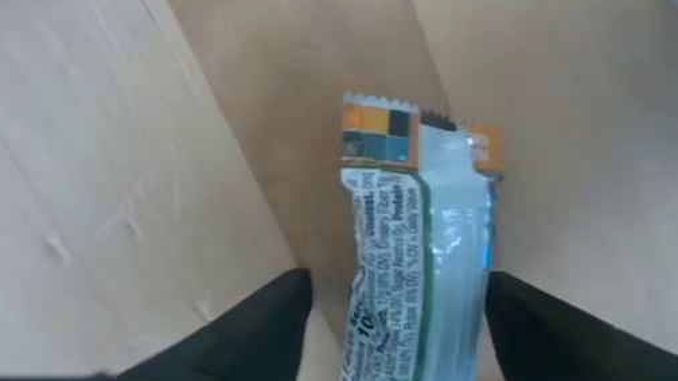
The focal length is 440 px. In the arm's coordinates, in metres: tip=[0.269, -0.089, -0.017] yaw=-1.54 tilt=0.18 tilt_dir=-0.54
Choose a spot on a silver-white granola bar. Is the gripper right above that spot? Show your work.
Silver-white granola bar: at (415, 259)
Where the gripper would land: (394, 304)
Error right in the picture ~ -0.001 m
Error up in the picture ~ 0.019 m
Picture right, in the arm's axes = (cos(yaw), sin(yaw)) = (cos(-1.54), sin(-1.54)) = (0.031, -1.000)
Picture up, in the arm's axes = (-sin(yaw), cos(yaw)) = (1.000, 0.031)
Move = error right * picture right + error up * picture up = -0.001 * (0.031, -1.000) + 0.019 * (1.000, 0.031) = (0.019, 0.002) m
Goal = tip + move = (0.269, -0.089) + (0.019, 0.002) = (0.288, -0.087) m
Distance to move = sqrt(0.019**2 + 0.002**2) = 0.019 m
Lined up (within 0.02 m)? 0.019 < 0.02, so yes
